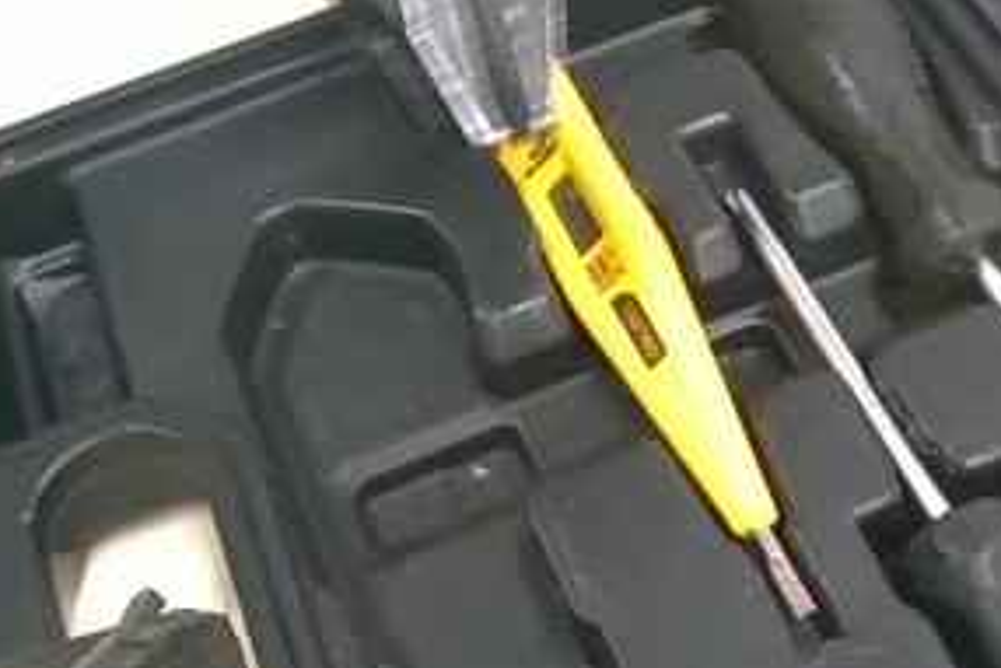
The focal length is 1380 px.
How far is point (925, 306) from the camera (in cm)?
22.2
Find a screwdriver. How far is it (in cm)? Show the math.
Location: (610, 260)
Edges: (616, 373), (705, 332)
Size in pixels = √((705 − 616)² + (373 − 332)²) = 98 px
Actual size ≈ 1.5 cm
Depth = focal length × actual size / size in pixels = 1380 × 1.5 / 98 = 21.1 cm
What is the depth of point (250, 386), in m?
0.222
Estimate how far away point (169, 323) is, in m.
0.224
